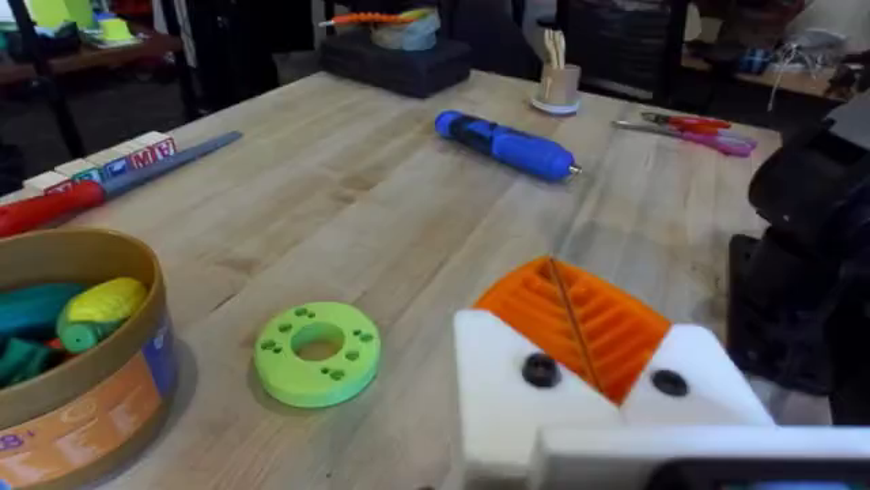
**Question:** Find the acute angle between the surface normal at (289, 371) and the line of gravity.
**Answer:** 5°

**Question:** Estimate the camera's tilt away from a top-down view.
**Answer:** 55°

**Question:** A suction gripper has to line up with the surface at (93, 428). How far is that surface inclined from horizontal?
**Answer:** 85°

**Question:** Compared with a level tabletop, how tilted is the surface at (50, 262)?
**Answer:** 81°

